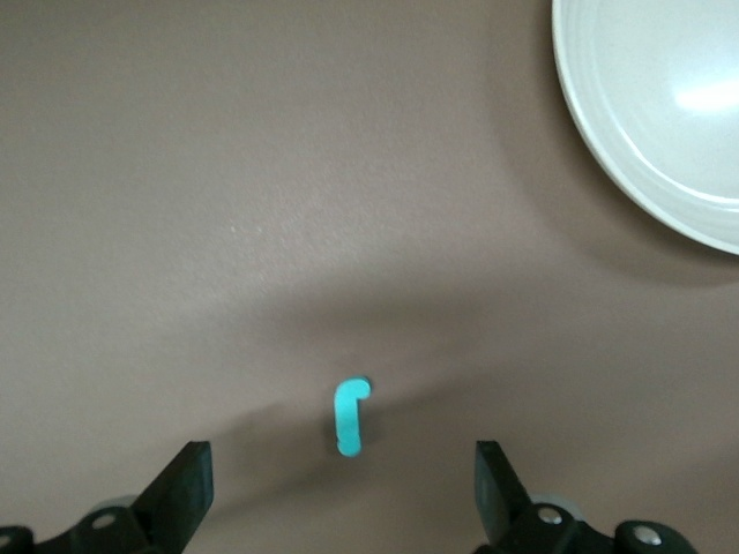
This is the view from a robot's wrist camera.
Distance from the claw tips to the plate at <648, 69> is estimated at 211 millimeters.
